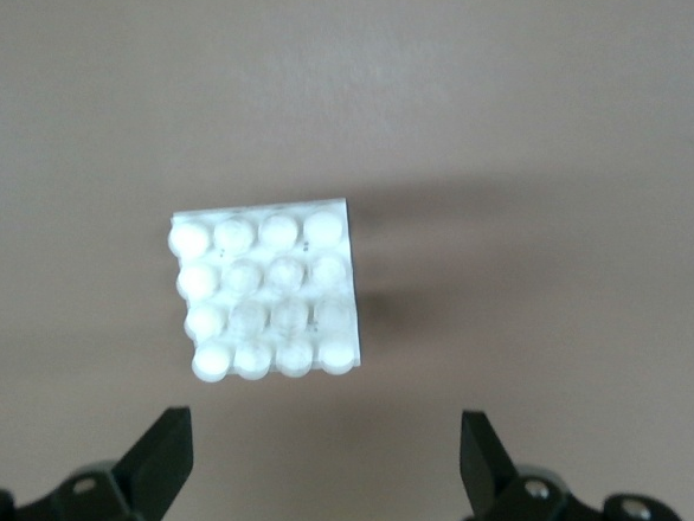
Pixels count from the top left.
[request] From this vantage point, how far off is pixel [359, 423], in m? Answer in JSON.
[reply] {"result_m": 0.373}
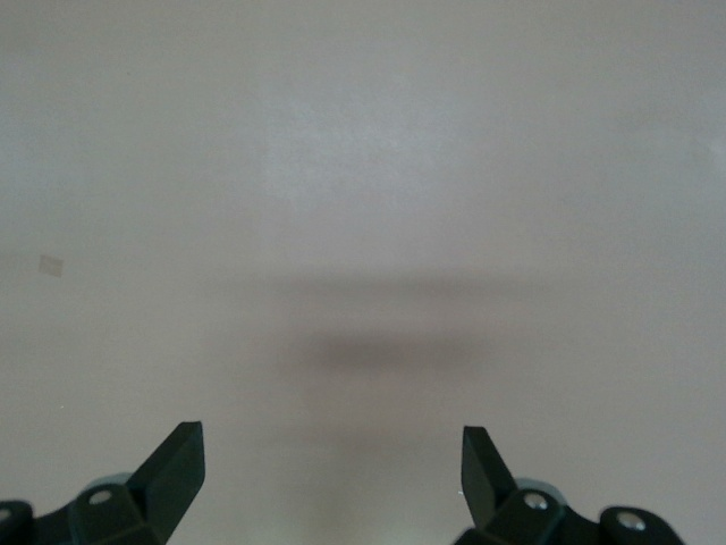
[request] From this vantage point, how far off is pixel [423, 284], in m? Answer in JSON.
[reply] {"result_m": 0.560}
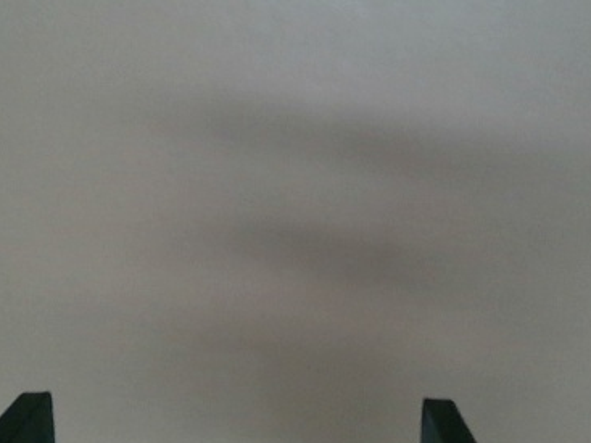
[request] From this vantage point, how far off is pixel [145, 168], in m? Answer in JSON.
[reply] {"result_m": 0.541}
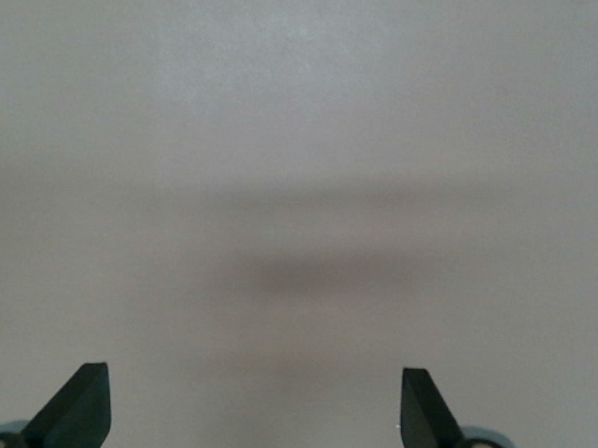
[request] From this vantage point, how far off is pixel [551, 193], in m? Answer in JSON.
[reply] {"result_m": 0.549}
